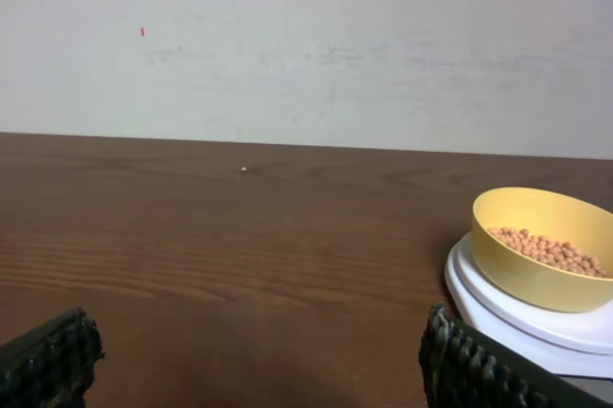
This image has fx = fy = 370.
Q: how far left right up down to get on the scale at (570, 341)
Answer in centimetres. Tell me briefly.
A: Translate 21.3 centimeters to the right and 12.5 centimeters down.
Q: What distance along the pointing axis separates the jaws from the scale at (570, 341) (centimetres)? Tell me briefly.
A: Approx. 11.6 centimeters.
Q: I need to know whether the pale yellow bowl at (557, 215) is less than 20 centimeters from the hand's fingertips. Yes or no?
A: no
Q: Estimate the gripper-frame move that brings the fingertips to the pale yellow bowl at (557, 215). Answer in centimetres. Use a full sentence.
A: Go 25.7 centimeters to the right, 7.7 centimeters down and 21.3 centimeters forward.
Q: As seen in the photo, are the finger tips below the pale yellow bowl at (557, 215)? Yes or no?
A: Yes.
